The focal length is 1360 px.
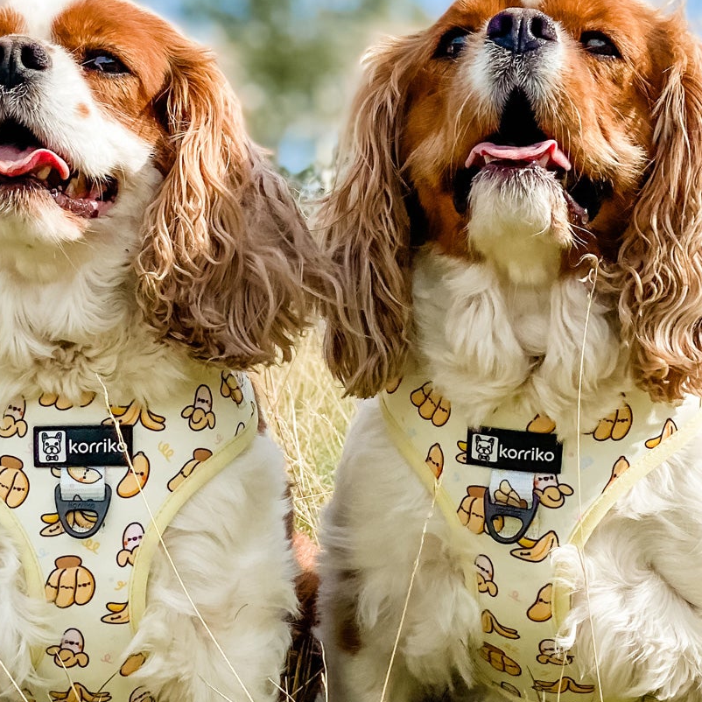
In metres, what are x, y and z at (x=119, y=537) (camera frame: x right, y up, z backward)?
(-0.41, -0.33, -2.42)

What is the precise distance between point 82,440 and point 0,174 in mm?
497

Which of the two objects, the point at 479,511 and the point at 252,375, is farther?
the point at 252,375

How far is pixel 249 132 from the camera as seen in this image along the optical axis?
282 centimetres

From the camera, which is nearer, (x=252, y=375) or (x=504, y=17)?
(x=504, y=17)

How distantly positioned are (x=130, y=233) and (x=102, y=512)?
54cm

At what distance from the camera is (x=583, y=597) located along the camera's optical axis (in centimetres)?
245

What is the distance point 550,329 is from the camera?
8.21ft

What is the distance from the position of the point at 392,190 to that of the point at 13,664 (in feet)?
3.74

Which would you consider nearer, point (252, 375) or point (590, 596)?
point (590, 596)

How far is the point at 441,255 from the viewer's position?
2596 millimetres

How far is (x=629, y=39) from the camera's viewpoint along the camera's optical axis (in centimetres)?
255

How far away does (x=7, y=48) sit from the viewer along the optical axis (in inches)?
95.6

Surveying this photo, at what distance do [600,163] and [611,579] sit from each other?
2.46 ft

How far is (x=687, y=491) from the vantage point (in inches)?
97.0

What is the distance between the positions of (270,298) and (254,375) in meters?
0.66

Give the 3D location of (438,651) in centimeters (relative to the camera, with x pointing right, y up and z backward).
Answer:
(17, -58, -259)

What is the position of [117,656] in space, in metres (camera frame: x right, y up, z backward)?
(-0.42, -0.55, -2.44)

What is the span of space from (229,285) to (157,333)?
0.54 ft

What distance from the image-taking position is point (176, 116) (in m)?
2.66

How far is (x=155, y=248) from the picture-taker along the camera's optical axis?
249 cm
